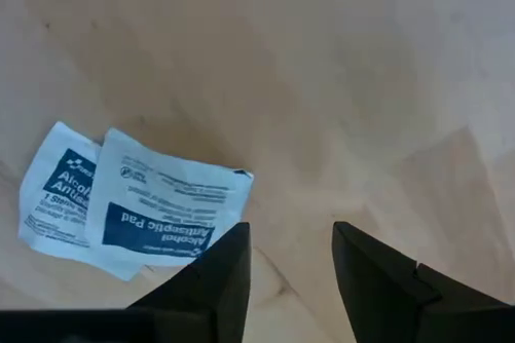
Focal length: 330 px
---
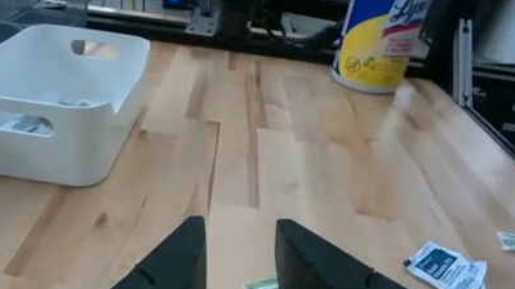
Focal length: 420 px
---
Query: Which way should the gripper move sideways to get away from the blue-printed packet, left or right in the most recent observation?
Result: Left.
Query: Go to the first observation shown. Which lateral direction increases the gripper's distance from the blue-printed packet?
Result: Right.
